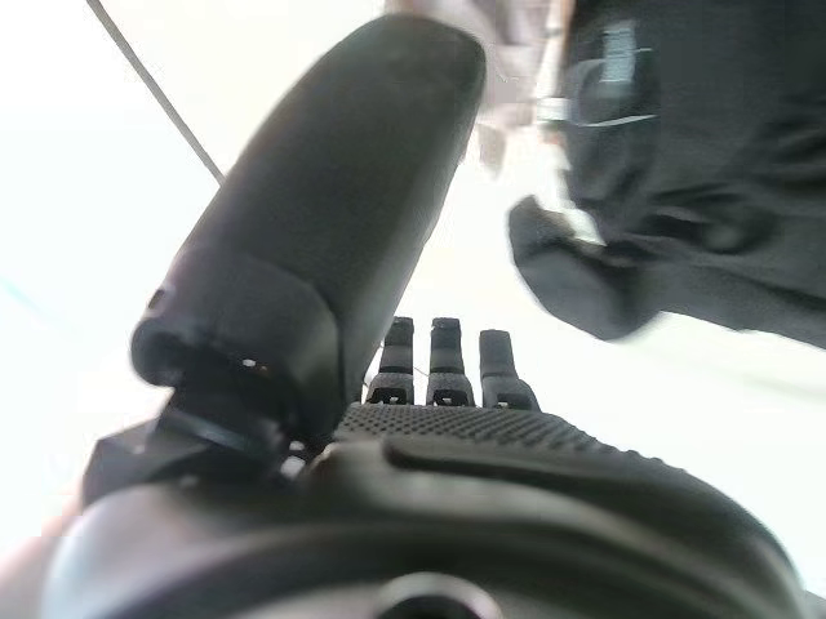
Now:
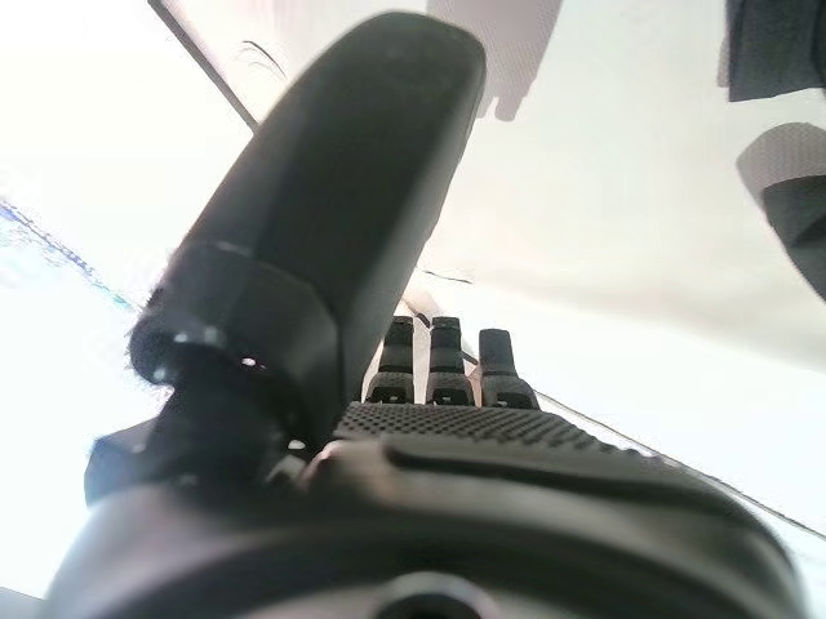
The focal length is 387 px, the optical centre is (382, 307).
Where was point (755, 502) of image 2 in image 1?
hidden
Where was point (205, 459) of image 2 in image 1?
on the gripper
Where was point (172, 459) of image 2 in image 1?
on the gripper
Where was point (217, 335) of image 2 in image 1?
on the gripper
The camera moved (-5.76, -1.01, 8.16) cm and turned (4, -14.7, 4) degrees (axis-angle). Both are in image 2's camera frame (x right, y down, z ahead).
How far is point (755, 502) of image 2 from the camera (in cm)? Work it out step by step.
In image 1: hidden, so can't triangulate
Depth by eye ~ 56.8 cm
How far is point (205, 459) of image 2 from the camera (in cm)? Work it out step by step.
In image 1: it moves with the camera, so can't triangulate
Depth by eye ~ 5.1 cm
